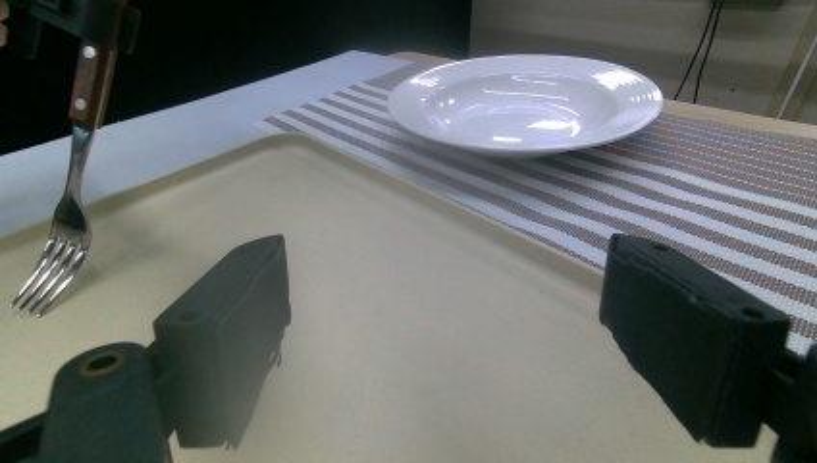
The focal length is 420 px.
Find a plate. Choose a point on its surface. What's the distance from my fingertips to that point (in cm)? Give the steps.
Where the fingertips would meet: pixel (441, 255), depth ≈ 11.2 cm
Plate: pixel (523, 105), depth ≈ 37.7 cm
Ahead = object depth - fingertip depth = 37.7 - 11.2 = 26.5 cm
Right of the fingertips ≈ 9.5 cm
Down from the fingertips ≈ -12.0 cm
Straight-line distance = sqrt(ahead^2 + right^2 + down^2) = sqrt(26.5^2 + 9.5^2 + (-12.0)^2) = 30.6 cm
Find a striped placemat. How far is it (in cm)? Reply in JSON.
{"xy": [698, 186], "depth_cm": 27.1}
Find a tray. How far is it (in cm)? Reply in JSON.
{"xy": [455, 363], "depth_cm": 17.7}
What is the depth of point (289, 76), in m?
0.55
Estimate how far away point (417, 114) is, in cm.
34.3
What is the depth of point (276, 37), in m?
0.83
